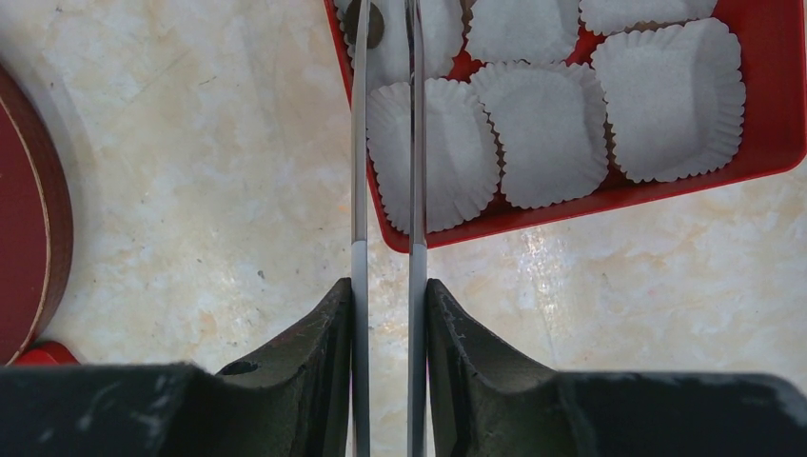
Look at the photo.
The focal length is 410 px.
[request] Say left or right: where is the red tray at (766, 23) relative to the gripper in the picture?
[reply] Right.
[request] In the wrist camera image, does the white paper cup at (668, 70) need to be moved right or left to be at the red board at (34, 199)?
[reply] Left.
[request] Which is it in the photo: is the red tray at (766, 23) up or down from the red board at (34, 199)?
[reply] Up.
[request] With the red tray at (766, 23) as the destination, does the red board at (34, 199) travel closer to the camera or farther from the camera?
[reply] Closer.
